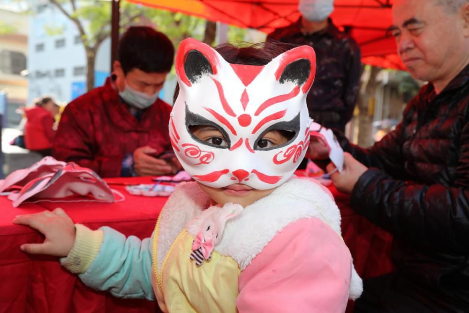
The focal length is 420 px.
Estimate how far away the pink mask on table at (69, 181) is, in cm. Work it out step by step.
Endpoints: (0, 195), (115, 189)
Physical span: about 38.8 cm
Span in the image = sqrt((115 - 0)^2 + (195 - 189)^2) = 115 px
Distance = focal length * physical span / span in the image = 420 * 38.8 / 115 = 141.7 cm
